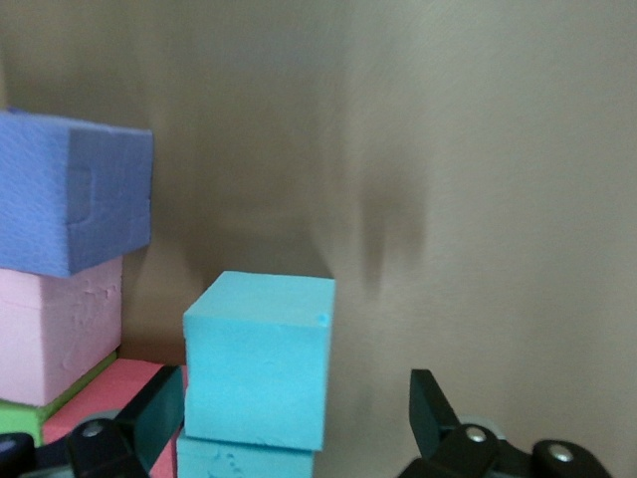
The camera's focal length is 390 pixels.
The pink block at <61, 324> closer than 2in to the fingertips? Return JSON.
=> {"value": false}
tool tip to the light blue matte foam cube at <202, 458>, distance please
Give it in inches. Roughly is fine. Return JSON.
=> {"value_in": 2}
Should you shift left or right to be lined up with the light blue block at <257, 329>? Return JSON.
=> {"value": "left"}
